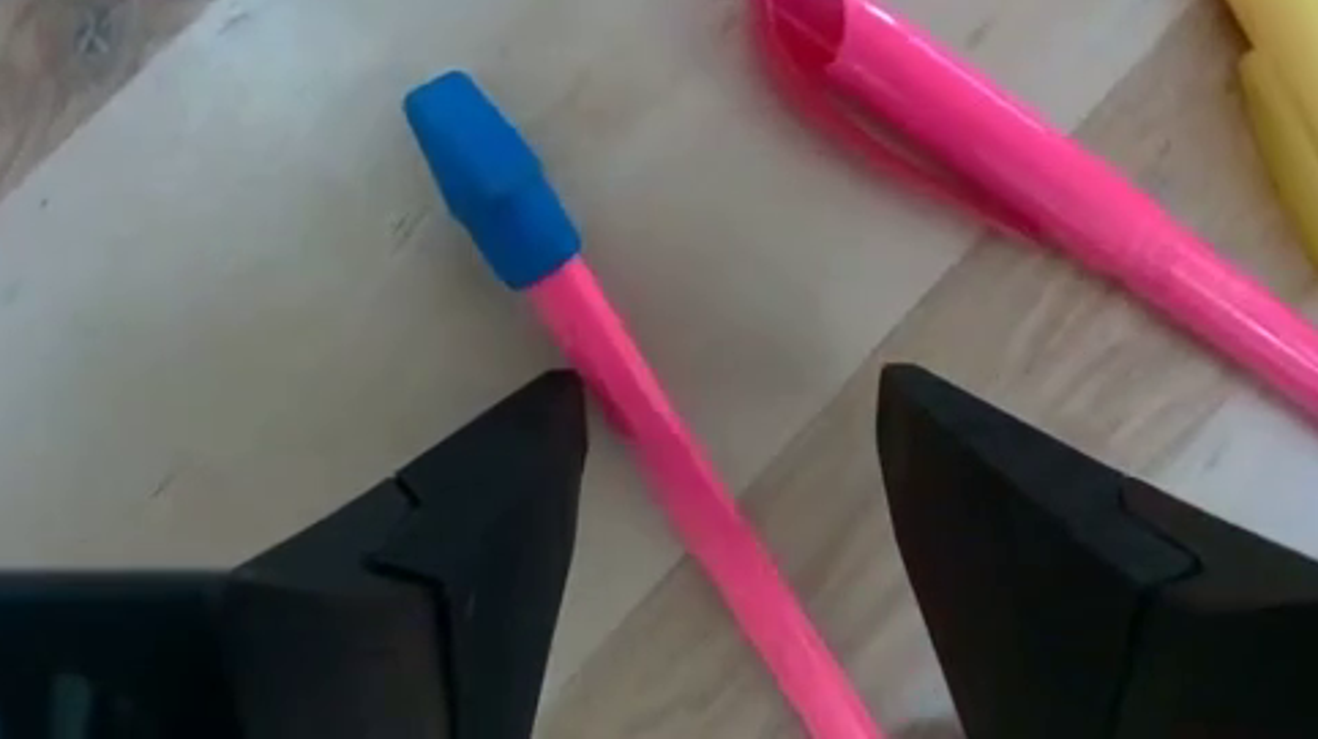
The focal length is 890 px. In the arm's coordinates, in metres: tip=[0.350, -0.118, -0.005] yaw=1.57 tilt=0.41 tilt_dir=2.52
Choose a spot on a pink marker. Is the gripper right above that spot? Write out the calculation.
Pink marker: pixel (1084, 205)
Spot straight below the gripper: (722, 404)
Offset right in the picture ≈ 0.046 m
Offset up in the picture ≈ 0.025 m
Picture right, in the arm's axes = (cos(yaw), sin(yaw)) = (cos(1.57), sin(1.57)) = (0.001, 1.000)
Picture up, in the arm's axes = (-sin(yaw), cos(yaw)) = (-1.000, 0.001)
Move = offset right · picture right + offset up · picture up = 0.046 · (0.001, 1.000) + 0.025 · (-1.000, 0.001) = (-0.025, 0.046) m
Target = tip + move = (0.350, -0.118) + (-0.025, 0.046) = (0.325, -0.072) m
Distance to move = √((-0.025)² + 0.046²) = 0.052 m
Lined up (within 0.02 m)? 0.052 ≥ 0.02, so no
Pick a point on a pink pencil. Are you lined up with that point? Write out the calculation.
Pink pencil: pixel (593, 344)
Spot straight below the gripper: (722, 404)
Offset right in the picture ≈ -0.017 m
Offset up in the picture ≈ 0.008 m
Picture right, in the arm's axes = (cos(yaw), sin(yaw)) = (cos(1.57), sin(1.57)) = (0.001, 1.000)
Picture up, in the arm's axes = (-sin(yaw), cos(yaw)) = (-1.000, 0.001)
Move = offset right · picture right + offset up · picture up = -0.017 · (0.001, 1.000) + 0.008 · (-1.000, 0.001) = (-0.008, -0.017) m
Target = tip + move = (0.350, -0.118) + (-0.008, -0.017) = (0.342, -0.135) m
Distance to move = √((-0.008)² + (-0.017)²) = 0.019 m
Lined up (within 0.02 m)? 0.019 < 0.02, so yes
